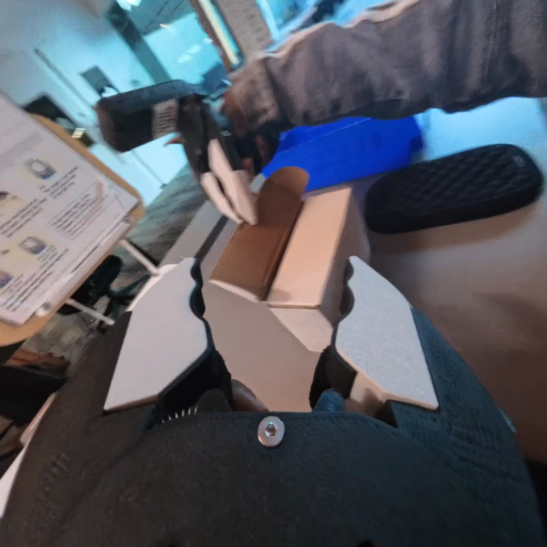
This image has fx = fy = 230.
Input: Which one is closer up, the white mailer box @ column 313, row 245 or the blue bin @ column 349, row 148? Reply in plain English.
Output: I'd say the white mailer box.
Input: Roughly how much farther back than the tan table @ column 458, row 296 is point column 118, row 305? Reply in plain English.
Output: By about 71.2 in.
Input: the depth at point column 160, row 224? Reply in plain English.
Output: Point column 160, row 224 sits about 133.0 in away.
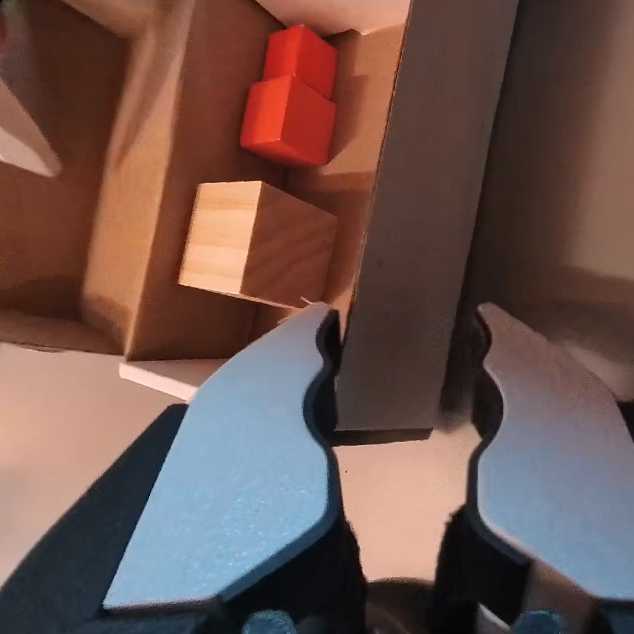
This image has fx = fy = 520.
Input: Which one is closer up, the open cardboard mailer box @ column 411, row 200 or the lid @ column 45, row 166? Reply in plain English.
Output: I'd say the open cardboard mailer box.
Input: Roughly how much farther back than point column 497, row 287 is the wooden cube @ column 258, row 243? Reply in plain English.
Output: By about 1.1 in.
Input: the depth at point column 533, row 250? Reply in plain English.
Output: Point column 533, row 250 sits about 5.9 in away.
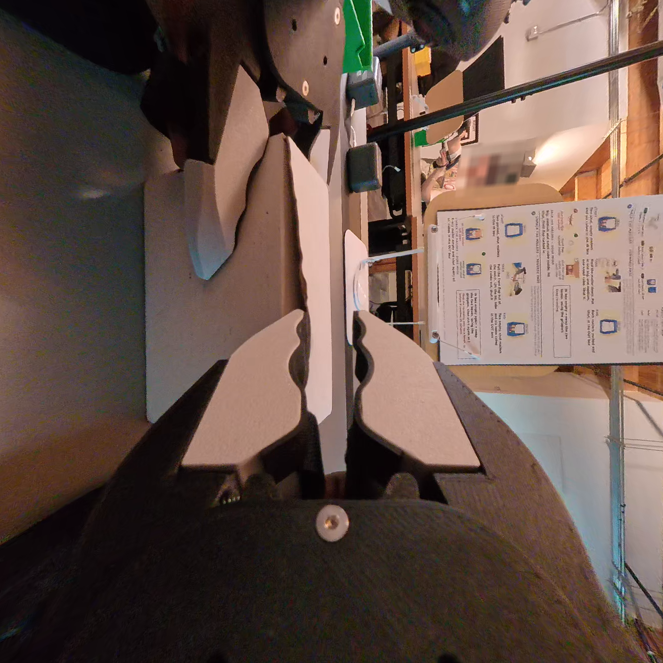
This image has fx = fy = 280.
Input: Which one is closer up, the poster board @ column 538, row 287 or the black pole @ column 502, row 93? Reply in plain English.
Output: I'd say the poster board.
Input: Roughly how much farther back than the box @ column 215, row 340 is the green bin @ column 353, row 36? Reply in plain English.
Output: By about 4.8 in.
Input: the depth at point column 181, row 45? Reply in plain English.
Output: Point column 181, row 45 sits about 4.3 in away.
